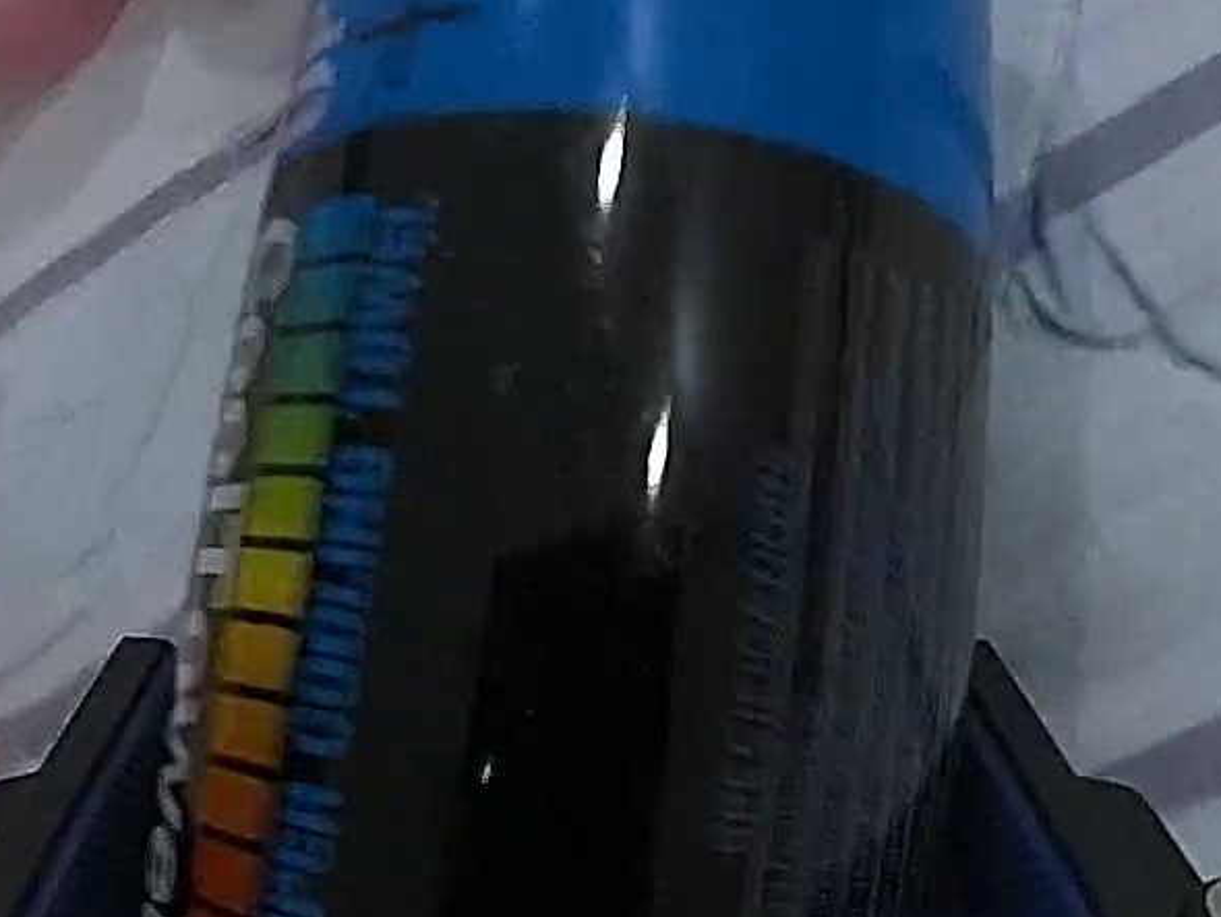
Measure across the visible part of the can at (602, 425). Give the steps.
Real size ≈ 5.8 cm
Endpoints: (227, 378), (979, 473)
Size in pixels = √((979 - 227)² + (473 - 378)²) = 758 px
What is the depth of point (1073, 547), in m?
0.11
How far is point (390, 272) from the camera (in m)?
0.09
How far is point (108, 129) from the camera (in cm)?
20.7
